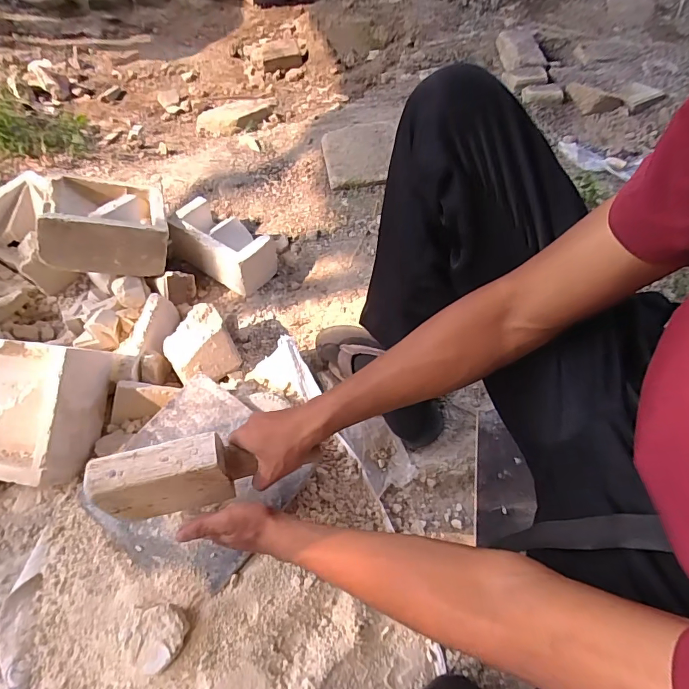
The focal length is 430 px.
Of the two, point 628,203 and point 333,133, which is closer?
point 628,203

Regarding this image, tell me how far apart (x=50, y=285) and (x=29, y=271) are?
0.152 ft

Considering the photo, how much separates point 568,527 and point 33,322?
0.974 metres

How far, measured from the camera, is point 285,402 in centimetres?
69.6

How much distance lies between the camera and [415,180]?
464 millimetres

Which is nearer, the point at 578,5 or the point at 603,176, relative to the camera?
the point at 603,176

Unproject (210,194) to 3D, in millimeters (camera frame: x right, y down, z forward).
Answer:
(-314, -351, 1009)

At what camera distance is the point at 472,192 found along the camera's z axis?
447mm

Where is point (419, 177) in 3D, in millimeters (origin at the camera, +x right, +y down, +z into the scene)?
(80, -178, 459)

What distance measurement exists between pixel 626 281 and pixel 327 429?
12.24 inches

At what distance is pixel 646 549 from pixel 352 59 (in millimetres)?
1924

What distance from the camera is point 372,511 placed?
0.636 meters

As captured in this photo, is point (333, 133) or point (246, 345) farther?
point (333, 133)

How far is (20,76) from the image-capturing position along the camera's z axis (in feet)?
5.322

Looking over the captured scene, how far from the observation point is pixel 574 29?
154.3 centimetres

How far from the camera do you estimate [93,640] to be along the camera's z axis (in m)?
0.525

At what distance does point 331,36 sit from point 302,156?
1.022 meters

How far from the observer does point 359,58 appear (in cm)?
169.3

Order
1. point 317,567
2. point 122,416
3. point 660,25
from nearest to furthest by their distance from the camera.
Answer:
point 317,567
point 122,416
point 660,25

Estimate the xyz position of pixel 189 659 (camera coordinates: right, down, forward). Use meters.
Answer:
(-0.178, 0.361, 0.493)

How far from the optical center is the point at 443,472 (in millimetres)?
681

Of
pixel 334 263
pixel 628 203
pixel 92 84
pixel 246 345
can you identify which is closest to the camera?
pixel 628 203

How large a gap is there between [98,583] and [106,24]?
243.6cm
